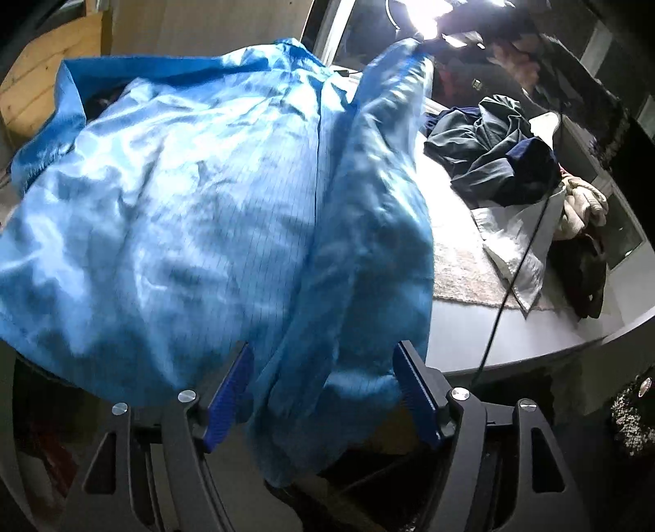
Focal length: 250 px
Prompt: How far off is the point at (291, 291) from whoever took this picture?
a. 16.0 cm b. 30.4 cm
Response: a. 16.0 cm

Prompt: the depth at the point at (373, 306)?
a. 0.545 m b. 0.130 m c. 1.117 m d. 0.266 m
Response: b. 0.130 m

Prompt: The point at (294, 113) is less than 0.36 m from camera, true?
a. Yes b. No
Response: a. Yes

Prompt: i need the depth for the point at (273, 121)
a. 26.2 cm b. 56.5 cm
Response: a. 26.2 cm

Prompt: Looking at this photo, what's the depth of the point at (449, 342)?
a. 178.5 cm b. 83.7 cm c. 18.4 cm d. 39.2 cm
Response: c. 18.4 cm

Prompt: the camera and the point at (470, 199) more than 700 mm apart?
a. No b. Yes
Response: a. No

